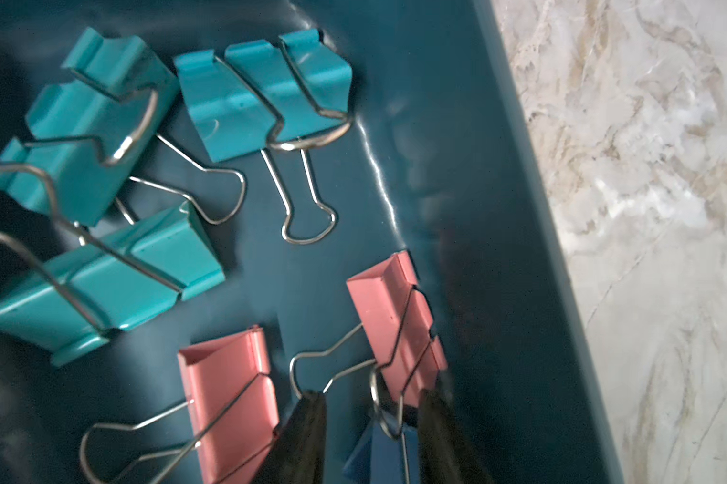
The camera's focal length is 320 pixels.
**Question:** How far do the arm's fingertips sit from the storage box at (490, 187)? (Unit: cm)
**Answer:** Around 6.9 cm.

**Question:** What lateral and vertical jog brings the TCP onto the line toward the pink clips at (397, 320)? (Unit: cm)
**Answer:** Right 0.9 cm; up 0.3 cm.

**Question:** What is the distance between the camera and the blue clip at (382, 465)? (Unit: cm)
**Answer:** Around 12.1 cm.

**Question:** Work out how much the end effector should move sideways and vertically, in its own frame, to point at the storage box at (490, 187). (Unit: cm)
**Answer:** Right 3.3 cm; up 5.5 cm.

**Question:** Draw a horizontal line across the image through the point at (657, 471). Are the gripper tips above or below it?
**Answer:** Above.

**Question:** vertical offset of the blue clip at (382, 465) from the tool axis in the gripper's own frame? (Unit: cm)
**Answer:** Down 4.2 cm.

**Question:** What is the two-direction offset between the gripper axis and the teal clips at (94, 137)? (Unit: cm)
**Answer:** Left 7.7 cm; up 6.8 cm.

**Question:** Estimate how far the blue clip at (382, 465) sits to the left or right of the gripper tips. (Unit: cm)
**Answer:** Right 0.3 cm.

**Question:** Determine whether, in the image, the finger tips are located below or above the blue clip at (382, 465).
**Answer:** Above.

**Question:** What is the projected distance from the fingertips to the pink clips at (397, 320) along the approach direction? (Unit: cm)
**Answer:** Around 3.1 cm.

